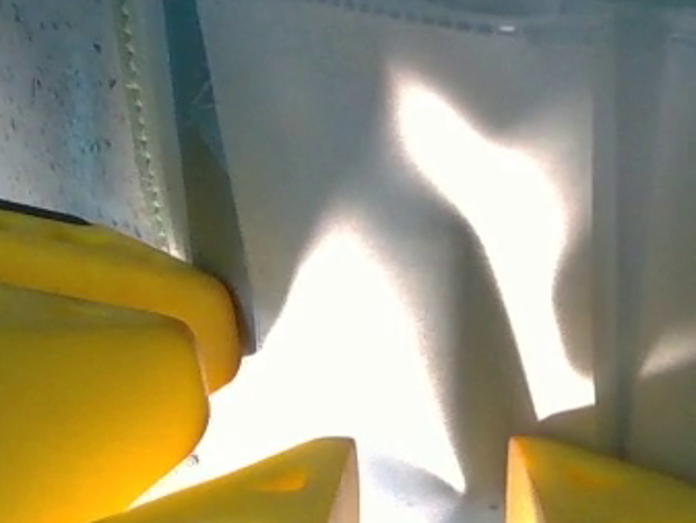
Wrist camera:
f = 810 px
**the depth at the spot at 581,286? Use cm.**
7.8 cm

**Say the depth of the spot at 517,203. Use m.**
0.081 m

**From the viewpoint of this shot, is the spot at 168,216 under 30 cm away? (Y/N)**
Y

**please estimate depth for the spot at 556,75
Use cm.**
7.2 cm

